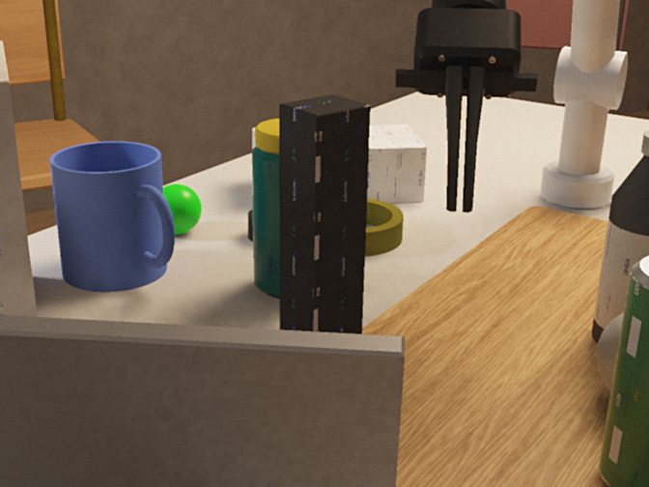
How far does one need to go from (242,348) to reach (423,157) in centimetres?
71.8

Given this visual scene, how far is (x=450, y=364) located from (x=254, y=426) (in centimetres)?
39.7

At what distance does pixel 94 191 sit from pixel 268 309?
16.8cm

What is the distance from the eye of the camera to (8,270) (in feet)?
1.98

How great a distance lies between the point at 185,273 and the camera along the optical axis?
77.5 cm

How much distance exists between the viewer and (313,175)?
0.55 metres

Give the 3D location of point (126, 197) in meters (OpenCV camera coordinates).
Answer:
(-0.159, -0.037, 0.714)

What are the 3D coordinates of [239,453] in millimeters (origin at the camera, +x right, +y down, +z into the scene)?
(-25, 62, 264)

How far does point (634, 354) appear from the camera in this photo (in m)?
0.47

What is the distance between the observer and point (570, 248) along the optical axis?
0.84 metres

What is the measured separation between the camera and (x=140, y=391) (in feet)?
0.82

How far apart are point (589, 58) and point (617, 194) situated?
0.980ft

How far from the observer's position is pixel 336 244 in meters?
0.57

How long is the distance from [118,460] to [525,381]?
40.2 centimetres

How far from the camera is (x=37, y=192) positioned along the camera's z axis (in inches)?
110.96

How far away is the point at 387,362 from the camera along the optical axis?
236 millimetres

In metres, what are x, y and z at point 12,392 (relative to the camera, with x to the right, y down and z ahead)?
(-0.090, 0.043, 0.256)
